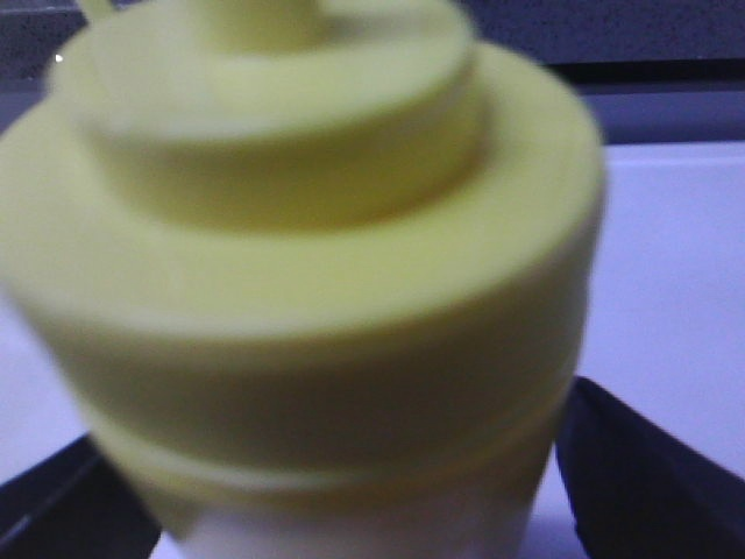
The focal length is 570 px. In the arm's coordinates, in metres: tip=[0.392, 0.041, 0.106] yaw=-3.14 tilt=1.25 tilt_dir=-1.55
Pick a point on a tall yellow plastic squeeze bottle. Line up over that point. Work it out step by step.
Tall yellow plastic squeeze bottle: pixel (298, 224)
Spot straight below the gripper: (383, 423)
Error right in the picture ~ -0.008 m
Error up in the picture ~ -0.004 m
Picture right, in the arm's axes = (cos(yaw), sin(yaw)) = (cos(-3.14), sin(-3.14)) = (-1.000, -0.002)
Picture up, in the arm's axes = (-sin(yaw), cos(yaw)) = (0.002, -1.000)
Move = error right * picture right + error up * picture up = -0.008 * (-1.000, -0.002) + (-0.004) * (0.002, -1.000) = (0.008, 0.004) m
Goal = tip + move = (0.392, 0.041) + (0.008, 0.004) = (0.400, 0.045) m
Distance to move = sqrt(0.008**2 + 0.004**2) = 0.009 m
Lined up to begin with (within 0.02 m)? 0.009 < 0.02, so yes
